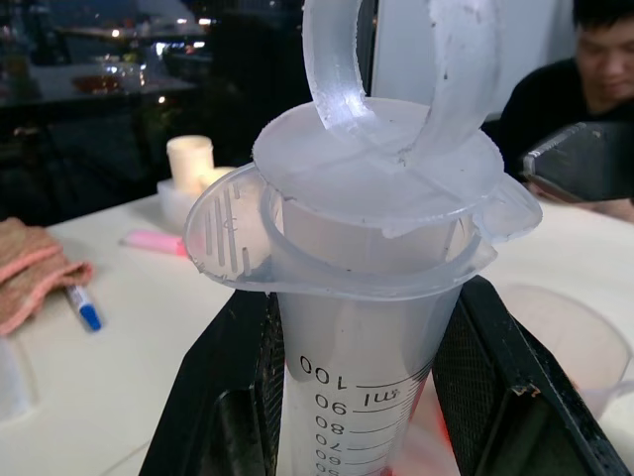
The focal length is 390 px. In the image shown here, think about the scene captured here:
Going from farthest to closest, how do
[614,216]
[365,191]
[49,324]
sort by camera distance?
[614,216] → [49,324] → [365,191]

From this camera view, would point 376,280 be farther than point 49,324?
No

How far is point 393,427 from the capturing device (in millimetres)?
87

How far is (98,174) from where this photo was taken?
35.77 inches

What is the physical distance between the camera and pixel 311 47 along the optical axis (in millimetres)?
63

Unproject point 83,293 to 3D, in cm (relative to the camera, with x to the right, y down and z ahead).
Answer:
(-26.0, 5.9, 42.5)

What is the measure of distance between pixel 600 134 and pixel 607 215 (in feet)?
2.30

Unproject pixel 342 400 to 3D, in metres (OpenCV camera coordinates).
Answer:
(0.005, 0.033, 0.079)

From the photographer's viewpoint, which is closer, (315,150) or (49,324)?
(315,150)

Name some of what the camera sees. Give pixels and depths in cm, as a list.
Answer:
- blue pen [84, 307]: 39.6 cm
- plunger [380, 164]: 6.6 cm

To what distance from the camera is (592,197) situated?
0.410 ft

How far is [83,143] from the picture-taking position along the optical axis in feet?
2.87

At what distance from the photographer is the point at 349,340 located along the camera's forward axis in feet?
0.23

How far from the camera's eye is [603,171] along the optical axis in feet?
0.40

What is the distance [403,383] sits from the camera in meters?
0.08

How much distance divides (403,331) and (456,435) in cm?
2.5

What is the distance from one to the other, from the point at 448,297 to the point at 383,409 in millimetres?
30
